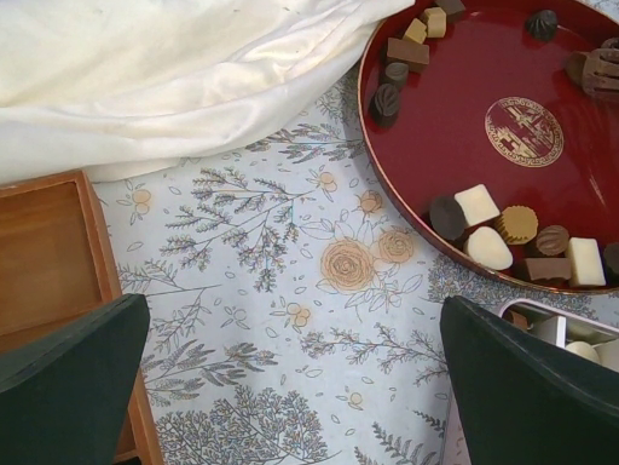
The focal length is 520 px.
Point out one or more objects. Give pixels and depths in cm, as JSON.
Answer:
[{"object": "chocolate", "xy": [478, 205], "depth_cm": 38.6}]

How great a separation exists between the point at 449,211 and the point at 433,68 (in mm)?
148

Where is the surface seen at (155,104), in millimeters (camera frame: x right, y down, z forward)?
(-108, -89, 363)

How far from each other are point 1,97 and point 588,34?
0.503 metres

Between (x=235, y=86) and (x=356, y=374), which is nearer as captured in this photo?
(x=356, y=374)

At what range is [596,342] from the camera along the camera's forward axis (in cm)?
34.8

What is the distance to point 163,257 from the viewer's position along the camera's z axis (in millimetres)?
359

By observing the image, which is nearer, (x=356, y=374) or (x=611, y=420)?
(x=611, y=420)

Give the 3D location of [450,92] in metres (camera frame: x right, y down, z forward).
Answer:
(0.121, -0.120, 0.448)

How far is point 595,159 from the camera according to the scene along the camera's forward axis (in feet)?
1.447

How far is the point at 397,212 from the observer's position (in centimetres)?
39.8

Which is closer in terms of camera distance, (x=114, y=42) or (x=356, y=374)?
(x=356, y=374)

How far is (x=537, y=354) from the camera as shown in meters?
0.099

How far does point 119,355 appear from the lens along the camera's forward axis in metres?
0.125

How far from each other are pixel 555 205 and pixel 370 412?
22.4cm

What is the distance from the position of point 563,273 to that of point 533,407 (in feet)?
1.031

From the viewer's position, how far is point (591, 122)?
17.99 inches

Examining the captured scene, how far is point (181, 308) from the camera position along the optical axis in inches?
13.64
